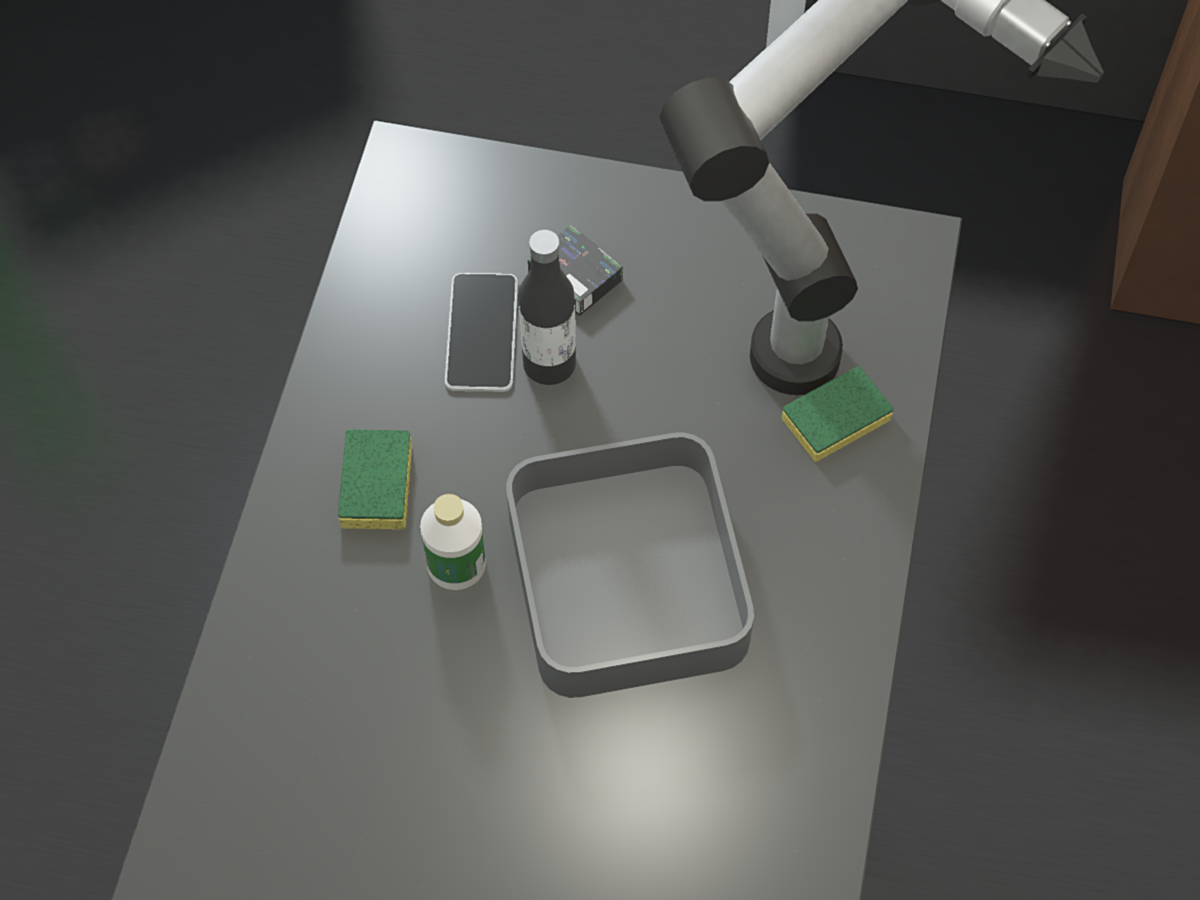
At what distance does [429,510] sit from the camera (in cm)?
207.1

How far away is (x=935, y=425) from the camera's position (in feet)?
10.415

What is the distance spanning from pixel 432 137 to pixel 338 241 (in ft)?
0.608

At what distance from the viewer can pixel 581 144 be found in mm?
3454

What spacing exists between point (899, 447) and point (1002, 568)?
896 mm

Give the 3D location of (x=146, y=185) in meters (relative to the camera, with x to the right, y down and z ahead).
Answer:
(-0.767, -0.447, 3.412)

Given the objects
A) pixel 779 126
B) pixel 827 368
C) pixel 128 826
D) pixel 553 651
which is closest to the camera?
pixel 553 651

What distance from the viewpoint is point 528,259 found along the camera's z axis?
2.309 metres

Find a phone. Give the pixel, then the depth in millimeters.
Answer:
(481, 332), 2283 millimeters

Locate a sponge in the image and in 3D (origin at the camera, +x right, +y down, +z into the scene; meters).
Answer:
[837, 413], at (0.260, -0.040, 2.210)

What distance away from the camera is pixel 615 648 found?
209.4 cm

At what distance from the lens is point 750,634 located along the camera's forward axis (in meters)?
2.061

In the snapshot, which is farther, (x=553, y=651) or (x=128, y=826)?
(x=128, y=826)

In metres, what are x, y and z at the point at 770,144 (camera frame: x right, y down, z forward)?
(0.292, -0.523, 3.453)

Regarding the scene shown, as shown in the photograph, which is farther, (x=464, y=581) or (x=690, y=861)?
(x=464, y=581)

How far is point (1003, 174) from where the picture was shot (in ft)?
11.222

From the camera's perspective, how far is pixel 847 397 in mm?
2220

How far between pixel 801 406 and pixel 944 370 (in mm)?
1066

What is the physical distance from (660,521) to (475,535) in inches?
8.67
